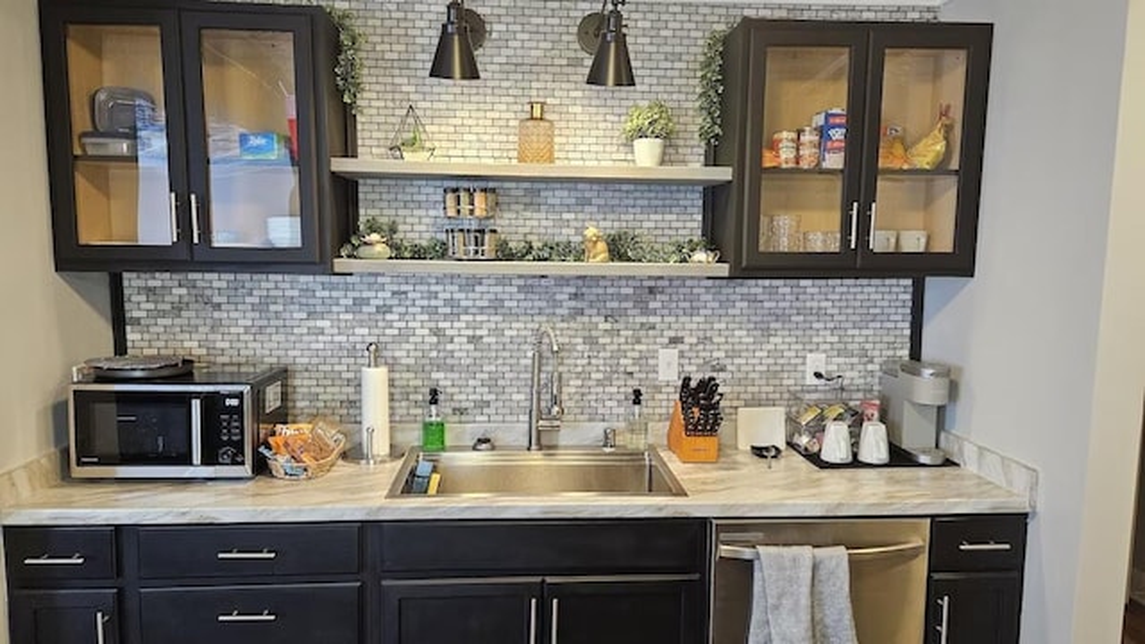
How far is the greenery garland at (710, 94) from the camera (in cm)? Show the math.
Opposite edges: (714, 29), (707, 144)
Real span ≈ 38.3 cm
Span in the image = √((714 - 707)² + (144 - 29)²) = 115 px
Focal length ≈ 730 px
Depth = focal length · real span / span in the image = 730 · 38.3 / 115 = 243.1 cm
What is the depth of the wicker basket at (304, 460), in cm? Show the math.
Opposite edges: (266, 449), (343, 449)
Real span ≈ 23.2 cm
Span in the image = 343 - 266 = 77 px
Depth = focal length · real span / span in the image = 730 · 23.2 / 77 = 219.9 cm
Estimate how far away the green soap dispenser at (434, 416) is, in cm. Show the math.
Opposite edges: (433, 387), (433, 452)
Real span ≈ 22.8 cm
Span in the image = 452 - 387 = 65 px
Depth = focal length · real span / span in the image = 730 · 22.8 / 65 = 256.1 cm
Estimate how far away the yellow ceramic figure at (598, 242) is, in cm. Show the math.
Opposite edges: (597, 226), (597, 263)
Real span ≈ 12.2 cm
Span in the image = 263 - 226 = 37 px
Depth = focal length · real span / span in the image = 730 · 12.2 / 37 = 240.7 cm
